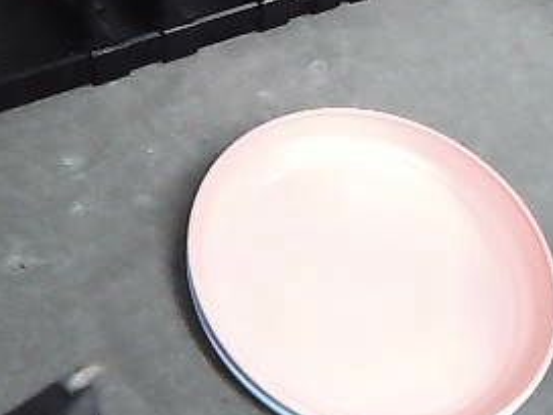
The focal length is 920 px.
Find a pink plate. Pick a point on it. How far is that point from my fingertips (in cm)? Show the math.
Where the fingertips would meet: pixel (372, 392), depth: about 12.3 cm
Pink plate: pixel (375, 275), depth: about 50.7 cm
Forward = object depth - fingertip depth = 50.7 - 12.3 = 38.4 cm
Right of the fingertips: about 0.4 cm
Down from the fingertips: about 2.8 cm
Total distance = sqrt(forward^2 + right^2 + down^2) = sqrt(38.4^2 + 0.4^2 + 2.8^2) = 38.5 cm
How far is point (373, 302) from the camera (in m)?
0.496
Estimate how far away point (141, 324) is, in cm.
45.7
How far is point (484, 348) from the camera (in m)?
0.494
